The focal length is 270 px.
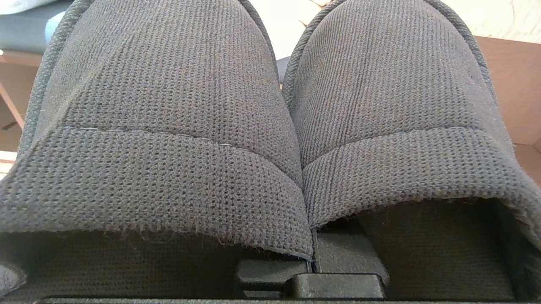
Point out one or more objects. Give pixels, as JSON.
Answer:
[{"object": "slippers", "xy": [270, 127]}]

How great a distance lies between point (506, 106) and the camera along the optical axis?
1192 mm

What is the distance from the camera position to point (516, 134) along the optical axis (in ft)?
4.198

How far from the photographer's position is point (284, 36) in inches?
22.88
